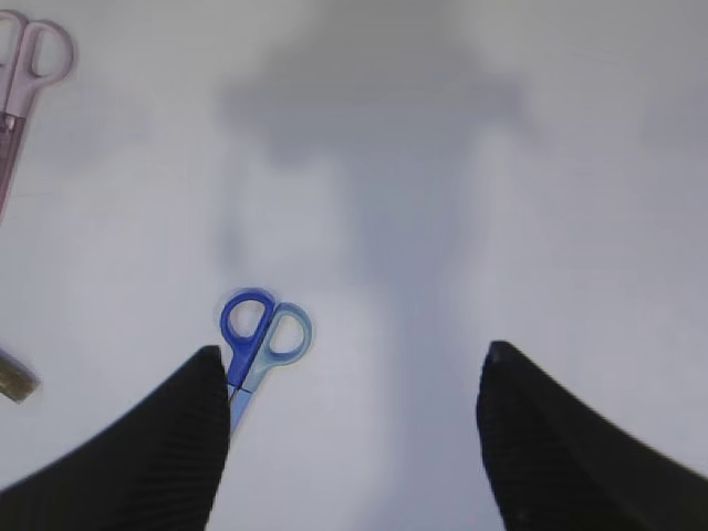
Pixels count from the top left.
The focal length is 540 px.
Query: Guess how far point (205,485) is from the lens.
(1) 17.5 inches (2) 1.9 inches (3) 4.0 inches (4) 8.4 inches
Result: 3
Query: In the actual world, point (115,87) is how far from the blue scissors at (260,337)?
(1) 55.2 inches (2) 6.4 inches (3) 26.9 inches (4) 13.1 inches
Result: 2
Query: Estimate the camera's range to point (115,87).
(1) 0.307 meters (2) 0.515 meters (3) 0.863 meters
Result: 1
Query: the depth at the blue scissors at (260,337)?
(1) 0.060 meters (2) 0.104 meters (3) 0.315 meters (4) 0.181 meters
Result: 3
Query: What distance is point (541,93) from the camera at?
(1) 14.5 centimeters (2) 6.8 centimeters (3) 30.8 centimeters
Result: 3
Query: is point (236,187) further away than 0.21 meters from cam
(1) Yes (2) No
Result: 1
